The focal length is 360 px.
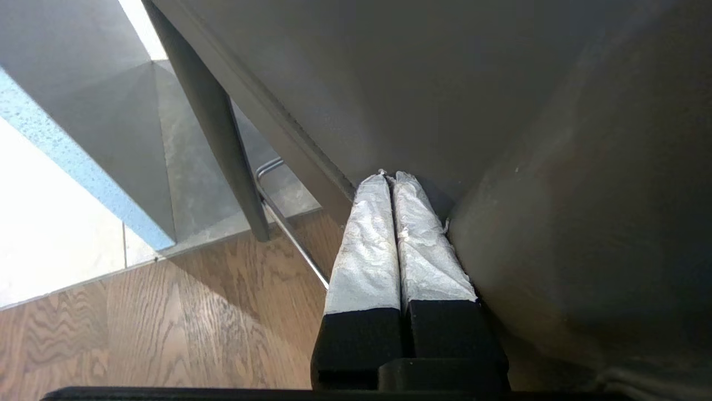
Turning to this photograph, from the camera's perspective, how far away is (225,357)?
63.7 cm

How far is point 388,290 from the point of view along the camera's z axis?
86 millimetres

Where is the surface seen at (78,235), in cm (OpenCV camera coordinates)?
(-57.0, 6.3, 74.2)

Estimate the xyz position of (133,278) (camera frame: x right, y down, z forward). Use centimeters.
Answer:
(-42.9, 14.4, 70.1)

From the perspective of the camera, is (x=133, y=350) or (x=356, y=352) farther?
(x=133, y=350)

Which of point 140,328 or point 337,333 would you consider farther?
point 140,328

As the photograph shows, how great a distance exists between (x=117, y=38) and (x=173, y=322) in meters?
0.624

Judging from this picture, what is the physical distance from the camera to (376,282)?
87 millimetres

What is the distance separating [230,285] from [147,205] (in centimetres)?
21.0

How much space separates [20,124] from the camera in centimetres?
41.4

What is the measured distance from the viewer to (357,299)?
0.274 ft

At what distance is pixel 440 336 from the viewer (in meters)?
0.075

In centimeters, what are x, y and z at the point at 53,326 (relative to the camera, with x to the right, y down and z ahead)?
(-54.6, 22.2, 65.4)

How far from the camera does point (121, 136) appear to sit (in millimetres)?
633

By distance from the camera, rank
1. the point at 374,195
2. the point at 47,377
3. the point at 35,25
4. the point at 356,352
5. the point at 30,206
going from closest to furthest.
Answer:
the point at 356,352
the point at 374,195
the point at 35,25
the point at 47,377
the point at 30,206

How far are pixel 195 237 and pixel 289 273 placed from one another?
0.214 m

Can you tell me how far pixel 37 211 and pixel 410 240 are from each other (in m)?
0.958

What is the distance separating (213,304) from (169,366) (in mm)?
122

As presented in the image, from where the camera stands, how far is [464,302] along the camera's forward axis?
8.3 cm

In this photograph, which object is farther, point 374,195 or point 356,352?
point 374,195

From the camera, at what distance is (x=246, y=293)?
27.35 inches

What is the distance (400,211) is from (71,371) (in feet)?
2.525

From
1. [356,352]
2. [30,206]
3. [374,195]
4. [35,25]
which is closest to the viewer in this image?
[356,352]
